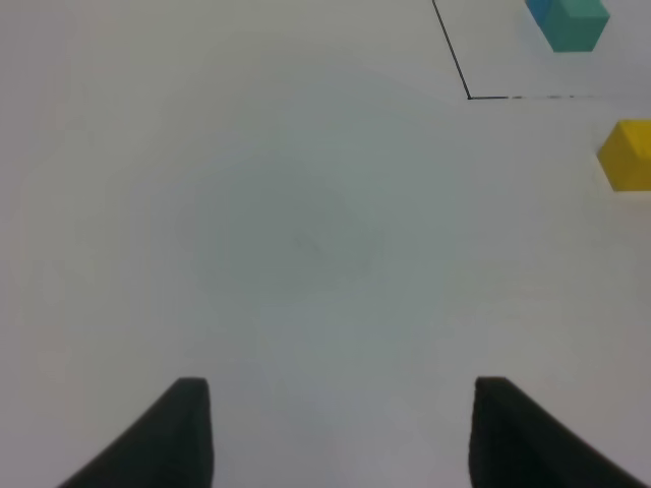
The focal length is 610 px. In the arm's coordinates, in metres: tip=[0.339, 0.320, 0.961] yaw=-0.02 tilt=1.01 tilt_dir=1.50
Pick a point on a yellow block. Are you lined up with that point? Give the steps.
Yellow block: pixel (625, 155)
Where the gripper would land if it went straight down: below the image
Offset right in the image: about 0.238 m
Offset up in the image: about 0.279 m
Image right, in the arm's axes = (cos(yaw), sin(yaw)) = (cos(-0.02), sin(-0.02)) = (1.000, -0.020)
Image up, in the arm's axes = (-sin(yaw), cos(yaw)) = (0.020, 1.000)
Move = offset right * image right + offset up * image up = 0.238 * (1.000, -0.020) + 0.279 * (0.020, 1.000) = (0.244, 0.274) m
New position = tip + move = (0.339, 0.320) + (0.244, 0.274) = (0.583, 0.594) m
Distance to move = sqrt(0.244^2 + 0.274^2) = 0.367 m
Lined up (within 0.02 m)? 0.367 >= 0.02, so no
